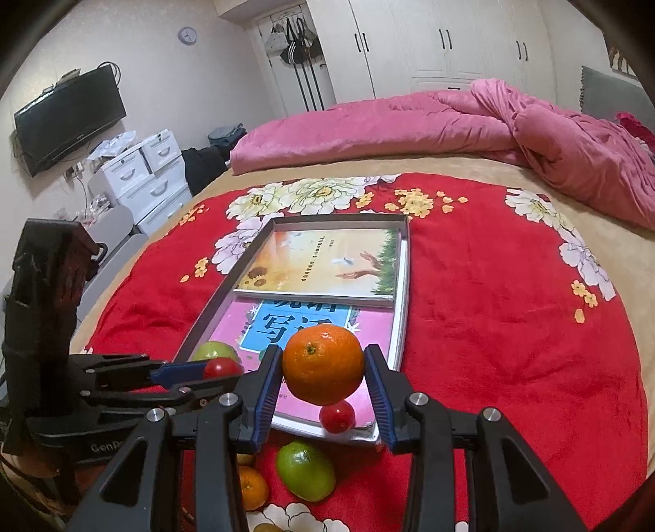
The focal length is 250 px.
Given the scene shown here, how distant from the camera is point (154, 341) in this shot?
1.022 feet

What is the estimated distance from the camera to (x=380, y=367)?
99 mm

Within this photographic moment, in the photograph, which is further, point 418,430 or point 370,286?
point 370,286

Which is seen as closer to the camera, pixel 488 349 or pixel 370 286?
pixel 488 349

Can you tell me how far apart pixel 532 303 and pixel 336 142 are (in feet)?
2.09

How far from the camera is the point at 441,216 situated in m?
0.35

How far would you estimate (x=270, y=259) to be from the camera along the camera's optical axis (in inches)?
14.34

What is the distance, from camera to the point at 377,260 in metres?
0.32

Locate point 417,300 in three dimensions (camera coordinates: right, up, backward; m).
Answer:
(0.102, -0.016, -0.262)

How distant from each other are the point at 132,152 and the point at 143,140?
108 millimetres

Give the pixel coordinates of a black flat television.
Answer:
[70, 119]

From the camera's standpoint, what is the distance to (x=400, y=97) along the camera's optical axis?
87.0 centimetres

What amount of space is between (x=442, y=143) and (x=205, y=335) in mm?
698

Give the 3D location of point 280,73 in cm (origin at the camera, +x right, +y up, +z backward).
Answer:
(-57.9, 276.6, -236.0)

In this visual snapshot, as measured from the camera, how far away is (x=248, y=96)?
223.6 centimetres

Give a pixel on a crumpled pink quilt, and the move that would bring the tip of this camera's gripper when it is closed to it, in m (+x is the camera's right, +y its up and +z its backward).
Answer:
(450, 123), offset (0.344, 0.486, -0.392)

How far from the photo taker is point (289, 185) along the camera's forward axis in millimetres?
535

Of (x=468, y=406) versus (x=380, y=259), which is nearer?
(x=468, y=406)

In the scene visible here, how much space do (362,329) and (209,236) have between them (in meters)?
0.37
